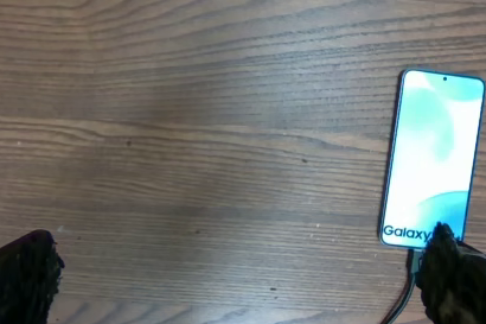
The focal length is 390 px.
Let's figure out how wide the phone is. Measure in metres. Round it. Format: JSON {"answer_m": 0.08}
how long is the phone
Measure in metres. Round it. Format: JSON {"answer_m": 0.16}
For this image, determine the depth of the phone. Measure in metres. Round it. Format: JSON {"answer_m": 0.34}
